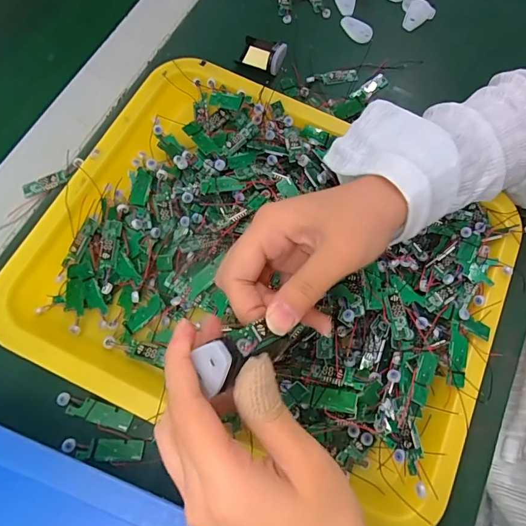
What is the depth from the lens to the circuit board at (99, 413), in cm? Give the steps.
Opposite edges: (68, 405), (129, 427)
Real span parallel to the image plane ≈ 4.5 cm
Span in pixels = √((129 - 68)² + (427 - 405)²) = 65 px
Focal length ≈ 390 px
Distance = focal length · real span / span in pixels = 390 · 4.5 / 65 = 27.0 cm
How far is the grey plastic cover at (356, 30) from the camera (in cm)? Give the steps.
Opposite edges: (340, 22), (372, 38)
Real span parallel to the image plane ≈ 3.7 cm
Span in pixels = √((372 - 340)² + (38 - 22)²) = 36 px
Distance = focal length · real span / span in pixels = 390 · 3.7 / 36 = 40.1 cm
